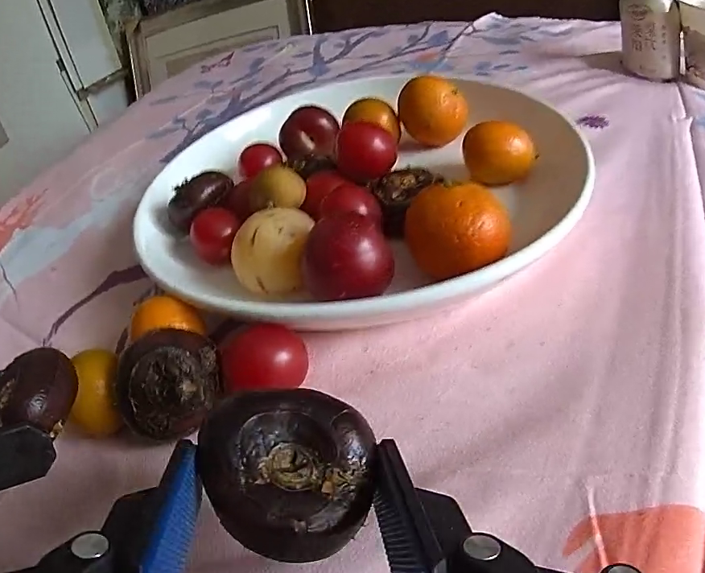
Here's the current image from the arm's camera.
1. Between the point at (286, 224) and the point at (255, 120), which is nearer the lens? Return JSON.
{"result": "point at (286, 224)"}
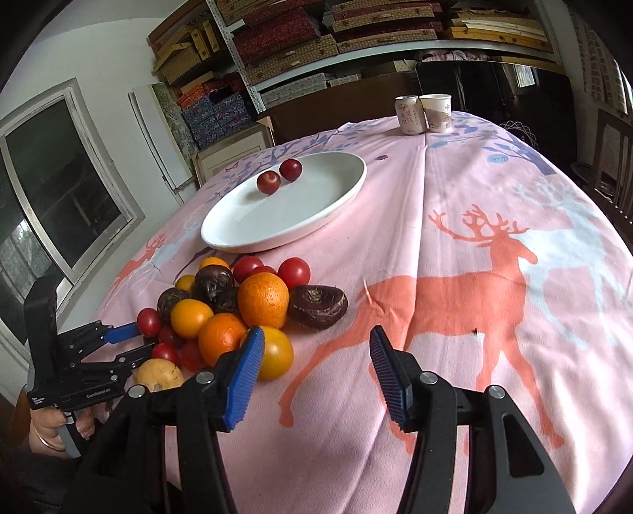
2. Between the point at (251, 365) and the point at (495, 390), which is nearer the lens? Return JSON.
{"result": "point at (495, 390)"}
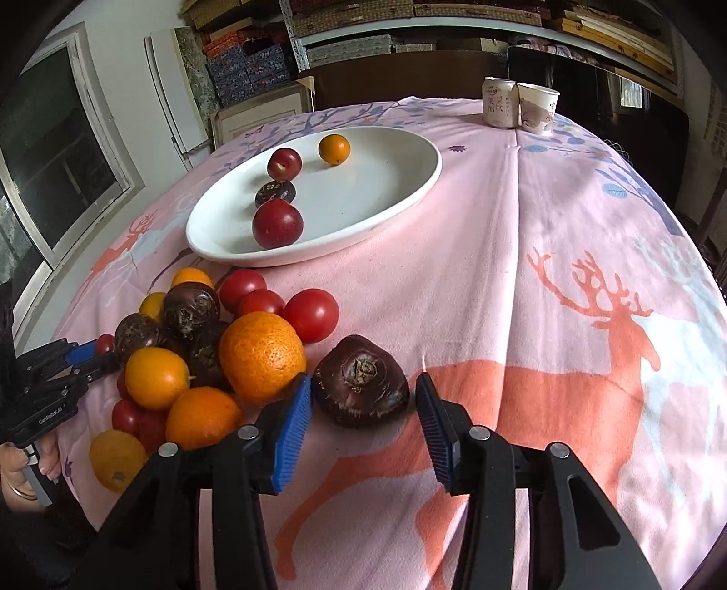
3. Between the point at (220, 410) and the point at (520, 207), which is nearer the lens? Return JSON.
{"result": "point at (220, 410)"}
